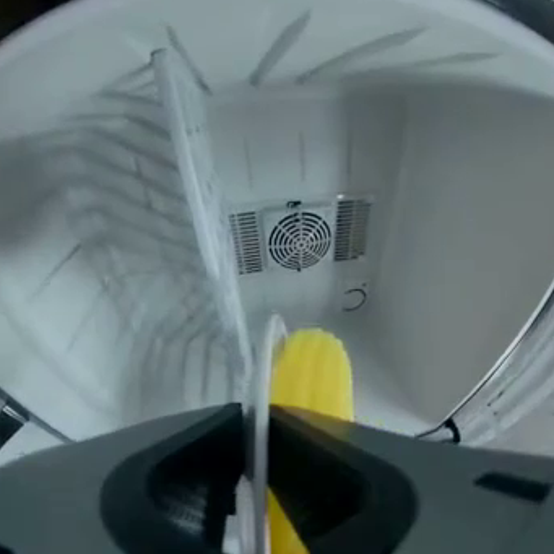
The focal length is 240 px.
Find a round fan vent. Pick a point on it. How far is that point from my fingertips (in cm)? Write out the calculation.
Where the fingertips would meet: pixel (274, 399), depth ≈ 11.0 cm
Round fan vent: pixel (299, 241), depth ≈ 29.9 cm
Forward = object depth - fingertip depth = 29.9 - 11.0 = 18.9 cm
Right of the fingertips ≈ 4.4 cm
Down from the fingertips ≈ -11.0 cm
Straight-line distance = √(forward² + right² + down²) = √(18.9² + 4.4² + (-11.0)²) = 22.3 cm
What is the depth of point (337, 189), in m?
0.27
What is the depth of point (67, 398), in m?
0.18
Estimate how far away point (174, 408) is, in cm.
31.3
